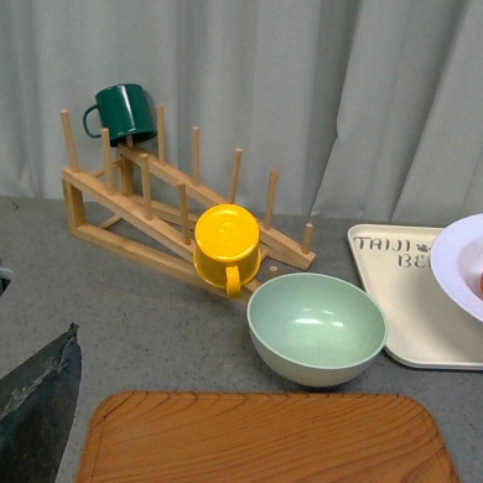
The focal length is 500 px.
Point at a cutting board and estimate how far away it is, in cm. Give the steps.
Position in the image: (263, 477)
Opposite edges: (78, 470), (455, 470)
Size in pixels = 455 − 78 = 377 px
Real size ≈ 30.4 cm
Depth = focal length × real size ÷ size in pixels = 500 × 30.4 ÷ 377 = 40.3 cm
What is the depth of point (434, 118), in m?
0.662
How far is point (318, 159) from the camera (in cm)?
72.8
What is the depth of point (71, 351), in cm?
9.3
